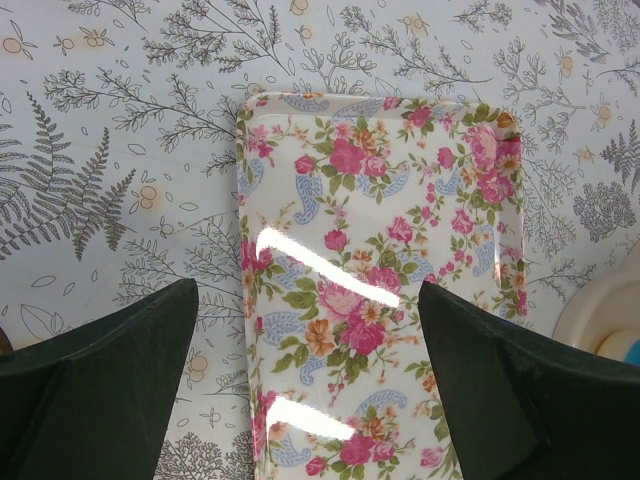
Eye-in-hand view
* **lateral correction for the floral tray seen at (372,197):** right
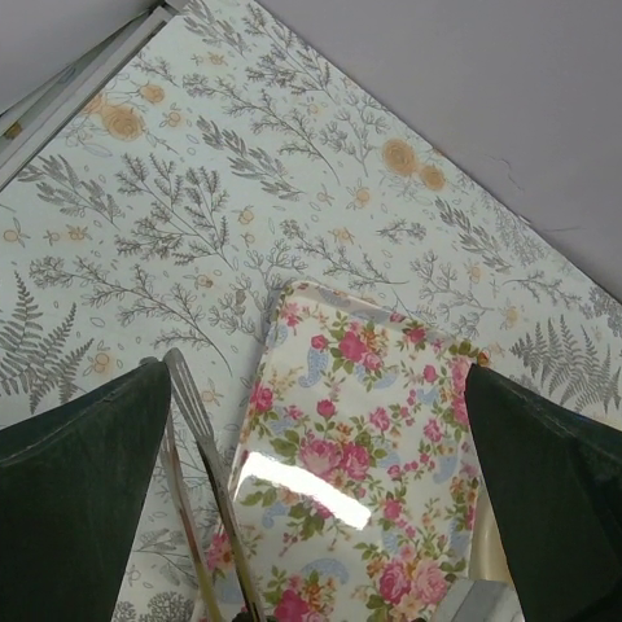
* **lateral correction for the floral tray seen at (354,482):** right
